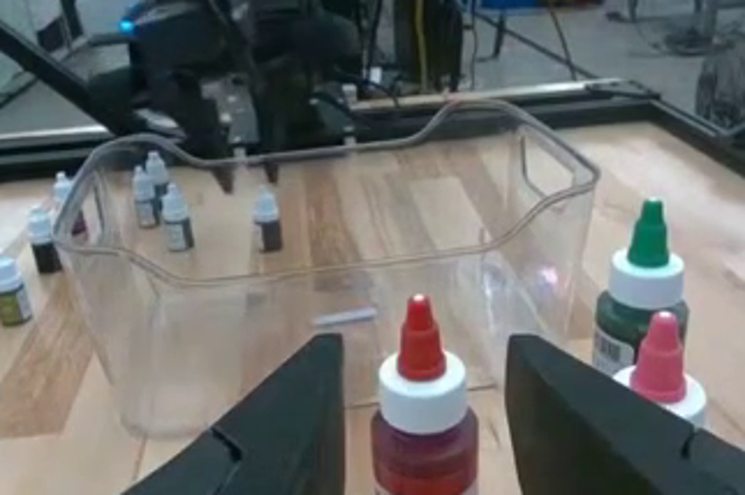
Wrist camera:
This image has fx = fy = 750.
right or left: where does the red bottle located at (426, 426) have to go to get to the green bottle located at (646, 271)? right
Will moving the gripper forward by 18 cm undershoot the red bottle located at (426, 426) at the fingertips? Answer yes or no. no
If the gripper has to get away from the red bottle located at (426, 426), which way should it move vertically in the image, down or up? up
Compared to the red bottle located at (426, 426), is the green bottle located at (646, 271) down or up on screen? up
